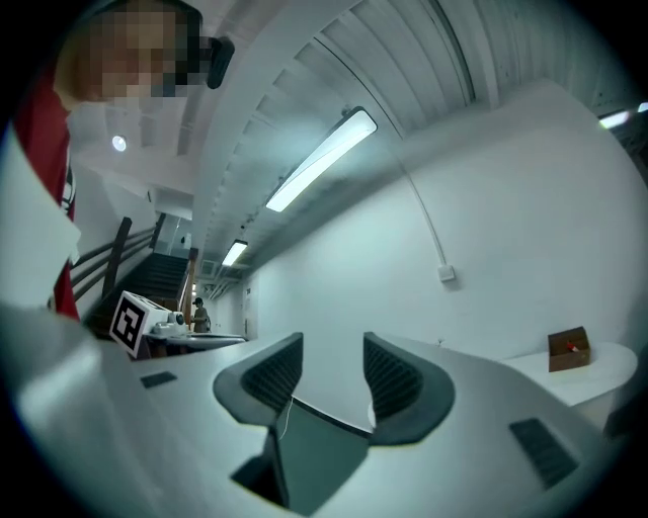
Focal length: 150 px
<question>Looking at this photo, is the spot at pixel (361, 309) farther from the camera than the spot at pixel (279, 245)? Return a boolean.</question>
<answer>false</answer>
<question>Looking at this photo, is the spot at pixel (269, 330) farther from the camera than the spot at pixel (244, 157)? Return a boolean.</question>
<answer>true</answer>
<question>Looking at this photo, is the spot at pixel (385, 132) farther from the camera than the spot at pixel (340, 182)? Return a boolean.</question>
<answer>false</answer>
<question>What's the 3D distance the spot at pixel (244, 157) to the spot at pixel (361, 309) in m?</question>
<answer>~1.74 m</answer>
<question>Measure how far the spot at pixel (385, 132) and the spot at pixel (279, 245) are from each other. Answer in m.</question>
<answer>~2.12 m</answer>
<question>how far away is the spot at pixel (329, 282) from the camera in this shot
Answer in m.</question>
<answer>~1.51 m</answer>
